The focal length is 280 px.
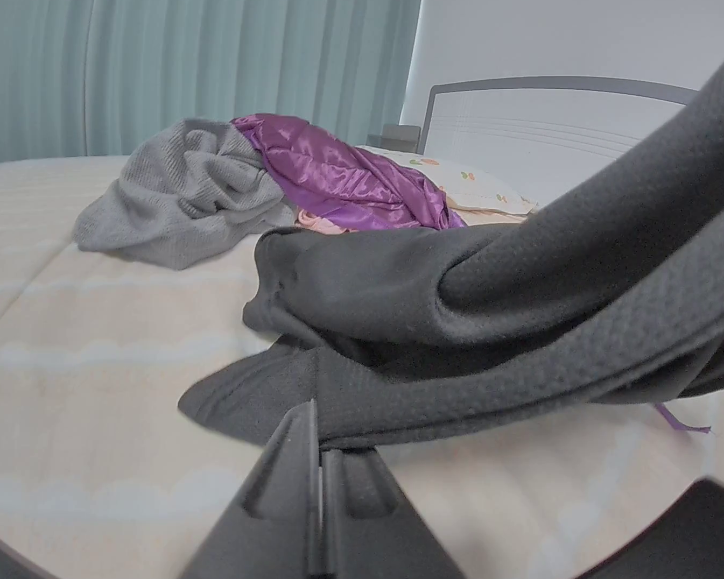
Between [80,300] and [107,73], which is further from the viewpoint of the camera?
[107,73]

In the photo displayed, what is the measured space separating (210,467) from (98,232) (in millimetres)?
219

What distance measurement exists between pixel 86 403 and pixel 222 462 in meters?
0.068

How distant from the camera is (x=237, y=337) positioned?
14.7cm

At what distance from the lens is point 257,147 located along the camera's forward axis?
0.268 meters

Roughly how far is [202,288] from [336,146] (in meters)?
0.271

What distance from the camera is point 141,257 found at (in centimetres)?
18.1

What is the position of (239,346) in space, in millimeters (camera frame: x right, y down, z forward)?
(-66, 32, 141)

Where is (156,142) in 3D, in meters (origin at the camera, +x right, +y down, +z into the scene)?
(-0.183, -0.132, 0.189)

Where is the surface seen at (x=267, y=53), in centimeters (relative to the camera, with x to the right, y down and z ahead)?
(-42.2, -113.8, 101.4)

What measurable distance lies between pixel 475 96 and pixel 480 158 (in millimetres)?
269

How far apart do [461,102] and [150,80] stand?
142.2cm

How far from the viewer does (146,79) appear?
852mm

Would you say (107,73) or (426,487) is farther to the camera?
(107,73)

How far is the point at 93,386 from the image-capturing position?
0.295ft

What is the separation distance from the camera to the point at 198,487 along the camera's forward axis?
0.077 meters

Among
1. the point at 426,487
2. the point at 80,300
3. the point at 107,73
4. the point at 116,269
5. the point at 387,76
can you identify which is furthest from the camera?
the point at 387,76

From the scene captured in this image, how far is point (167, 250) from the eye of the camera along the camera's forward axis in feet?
0.585

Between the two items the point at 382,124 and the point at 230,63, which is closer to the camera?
the point at 230,63

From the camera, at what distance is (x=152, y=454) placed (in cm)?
7.9

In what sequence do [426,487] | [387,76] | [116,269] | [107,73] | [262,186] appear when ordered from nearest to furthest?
[426,487] → [116,269] → [262,186] → [107,73] → [387,76]

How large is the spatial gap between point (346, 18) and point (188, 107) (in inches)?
36.99

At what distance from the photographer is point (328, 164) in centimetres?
33.5
